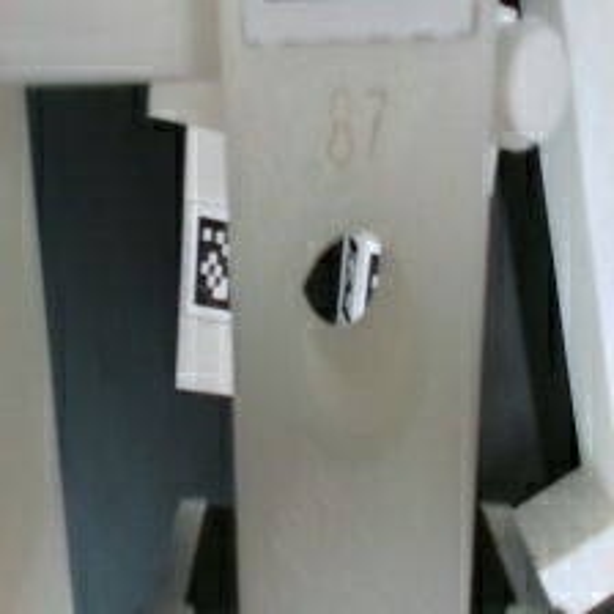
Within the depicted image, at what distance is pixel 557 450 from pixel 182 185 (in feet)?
0.66

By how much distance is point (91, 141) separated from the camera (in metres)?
0.19

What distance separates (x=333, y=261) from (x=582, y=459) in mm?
141

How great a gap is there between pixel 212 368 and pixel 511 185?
14.5 cm

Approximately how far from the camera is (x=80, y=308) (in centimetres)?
20.2

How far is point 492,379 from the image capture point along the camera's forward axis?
0.701 ft

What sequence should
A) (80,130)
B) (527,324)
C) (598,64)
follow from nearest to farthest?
(598,64) → (80,130) → (527,324)

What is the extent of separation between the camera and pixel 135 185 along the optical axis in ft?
0.64

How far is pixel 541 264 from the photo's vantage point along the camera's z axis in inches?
8.19

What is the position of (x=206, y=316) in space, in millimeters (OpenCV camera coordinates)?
(-45, 4, 188)

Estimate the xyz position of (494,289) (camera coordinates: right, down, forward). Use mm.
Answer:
(88, -4, 208)

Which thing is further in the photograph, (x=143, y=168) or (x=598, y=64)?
(x=143, y=168)

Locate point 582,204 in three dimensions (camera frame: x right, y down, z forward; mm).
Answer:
(114, -23, 183)

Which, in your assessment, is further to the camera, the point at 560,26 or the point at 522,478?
the point at 522,478

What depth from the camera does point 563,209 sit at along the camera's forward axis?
0.645 feet

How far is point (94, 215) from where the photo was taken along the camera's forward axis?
196 mm

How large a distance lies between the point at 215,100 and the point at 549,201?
0.523 ft

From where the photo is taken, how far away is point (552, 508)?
21.8cm

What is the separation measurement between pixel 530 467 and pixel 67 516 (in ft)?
0.77

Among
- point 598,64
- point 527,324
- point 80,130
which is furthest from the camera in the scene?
point 527,324

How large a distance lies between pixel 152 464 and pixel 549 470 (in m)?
0.20

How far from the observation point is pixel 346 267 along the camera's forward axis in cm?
20.2

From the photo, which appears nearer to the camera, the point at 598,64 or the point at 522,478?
the point at 598,64
